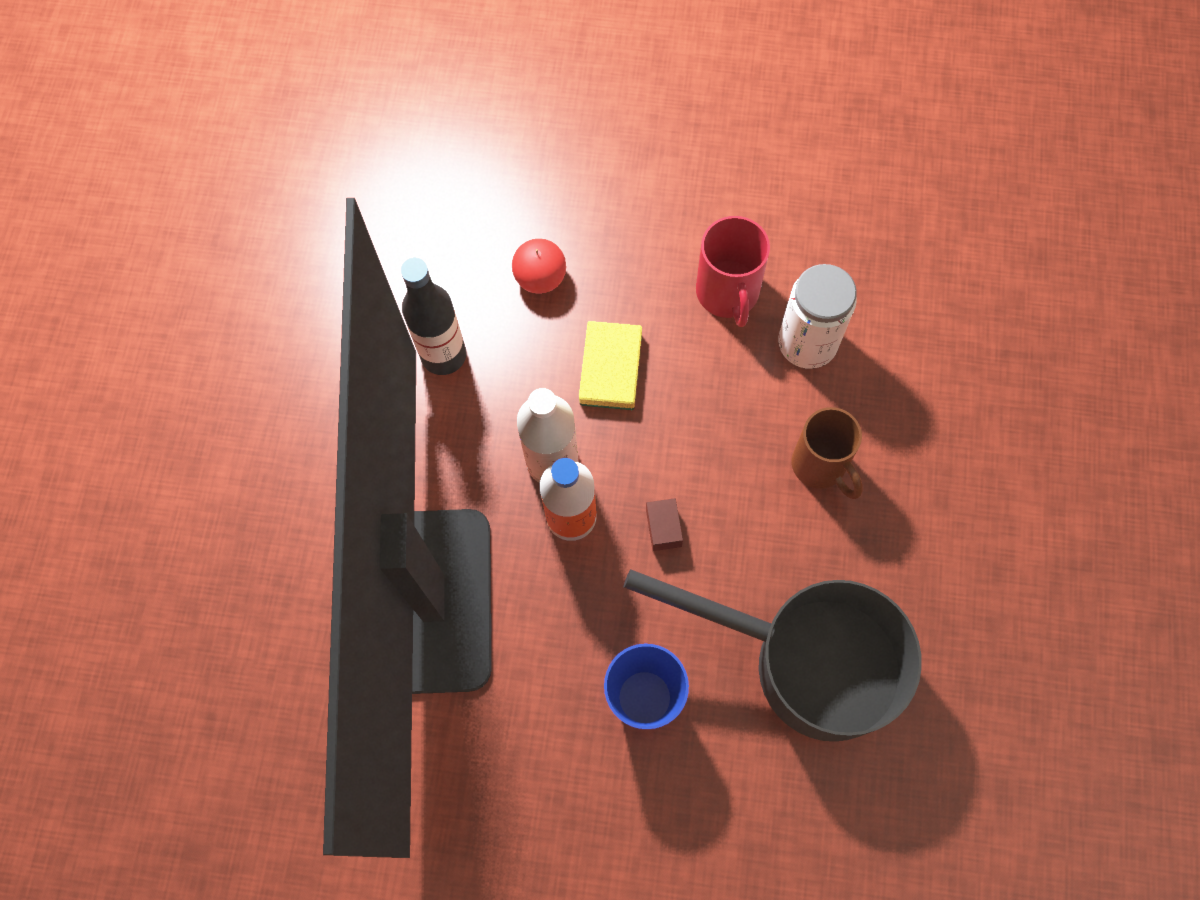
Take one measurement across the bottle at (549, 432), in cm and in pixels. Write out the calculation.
Real size ~ 6.3 cm
Endpoints: (520, 440), (574, 427)
Size in pixels = sqrt((574 - 520)**2 + (440 - 427)**2) = 56 px
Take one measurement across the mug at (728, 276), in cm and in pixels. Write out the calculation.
Real size ~ 12.8 cm
Endpoints: (719, 315), (742, 217)
Size in pixels = sqrt((742 - 719)**2 + (315 - 217)**2) = 101 px
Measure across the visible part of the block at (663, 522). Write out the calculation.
Real size ~ 5.9 cm
Endpoints: (660, 500), (668, 548)
Size in pixels = sqrt((668 - 660)**2 + (548 - 500)**2) = 49 px
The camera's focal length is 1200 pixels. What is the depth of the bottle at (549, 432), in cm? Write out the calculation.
Distance from the camera = focal length * real size / size in pixels = 1200 * 6.3 / 56 = 135.0 cm
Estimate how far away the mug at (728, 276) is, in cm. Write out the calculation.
Distance from the camera = focal length * real size / size in pixels = 1200 * 12.8 / 101 = 152.1 cm
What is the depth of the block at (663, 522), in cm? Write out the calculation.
Distance from the camera = focal length * real size / size in pixels = 1200 * 5.9 / 49 = 144.5 cm
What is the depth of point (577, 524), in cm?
139.6
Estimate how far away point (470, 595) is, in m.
1.429
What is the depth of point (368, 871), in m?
1.339
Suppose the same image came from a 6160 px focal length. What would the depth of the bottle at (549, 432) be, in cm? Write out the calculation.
Distance from the camera = focal length * real size / size in pixels = 6160 * 6.3 / 56 = 693.0 cm
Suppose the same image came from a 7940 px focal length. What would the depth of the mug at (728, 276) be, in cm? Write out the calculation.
Distance from the camera = focal length * real size / size in pixels = 7940 * 12.8 / 101 = 1006.3 cm
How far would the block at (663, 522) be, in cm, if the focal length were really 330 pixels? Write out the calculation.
Distance from the camera = focal length * real size / size in pixels = 330 * 5.9 / 49 = 39.7 cm
